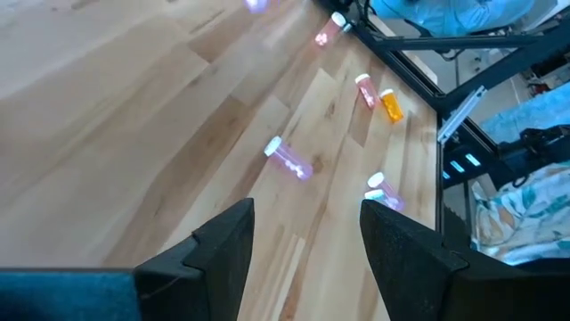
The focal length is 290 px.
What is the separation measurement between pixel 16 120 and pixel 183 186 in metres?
0.144

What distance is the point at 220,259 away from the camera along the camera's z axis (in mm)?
63

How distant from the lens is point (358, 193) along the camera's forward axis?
425 millimetres

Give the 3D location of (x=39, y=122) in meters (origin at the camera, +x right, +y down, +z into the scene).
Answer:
(-0.213, -0.035, 0.246)

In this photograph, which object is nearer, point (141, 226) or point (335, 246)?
point (141, 226)

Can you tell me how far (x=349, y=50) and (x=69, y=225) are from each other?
1.846 feet

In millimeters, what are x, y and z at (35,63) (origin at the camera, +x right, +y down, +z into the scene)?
(-231, -91, 263)

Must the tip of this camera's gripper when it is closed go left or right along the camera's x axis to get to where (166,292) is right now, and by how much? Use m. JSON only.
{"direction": "left", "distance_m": 0.026}

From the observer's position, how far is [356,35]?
2.128 feet

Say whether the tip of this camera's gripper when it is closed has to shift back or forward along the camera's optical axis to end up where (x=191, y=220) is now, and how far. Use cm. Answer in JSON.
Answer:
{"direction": "forward", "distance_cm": 17.2}

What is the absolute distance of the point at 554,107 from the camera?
2403 millimetres

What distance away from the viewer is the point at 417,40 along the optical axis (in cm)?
61.9

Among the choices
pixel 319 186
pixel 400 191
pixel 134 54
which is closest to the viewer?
pixel 134 54

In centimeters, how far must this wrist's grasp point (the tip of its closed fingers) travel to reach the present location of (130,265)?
20.3

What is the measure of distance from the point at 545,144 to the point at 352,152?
21.76 inches

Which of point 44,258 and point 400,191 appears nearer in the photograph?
point 44,258

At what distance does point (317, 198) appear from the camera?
0.378 m

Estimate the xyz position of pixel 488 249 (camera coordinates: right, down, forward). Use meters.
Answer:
(1.497, 0.639, 2.118)

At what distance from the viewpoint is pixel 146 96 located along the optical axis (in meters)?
0.309

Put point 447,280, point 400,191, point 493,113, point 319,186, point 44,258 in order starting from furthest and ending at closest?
point 493,113 > point 400,191 > point 319,186 > point 44,258 > point 447,280

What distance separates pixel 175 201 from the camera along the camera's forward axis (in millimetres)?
281

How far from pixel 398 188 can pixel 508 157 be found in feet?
1.522

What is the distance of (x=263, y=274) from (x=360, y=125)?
313mm

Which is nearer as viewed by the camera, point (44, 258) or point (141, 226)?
point (44, 258)

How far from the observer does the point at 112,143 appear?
0.272 metres

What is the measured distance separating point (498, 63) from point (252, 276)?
2.125 feet

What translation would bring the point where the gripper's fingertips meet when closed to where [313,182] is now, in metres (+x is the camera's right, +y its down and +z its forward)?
(0.026, 0.007, 0.277)
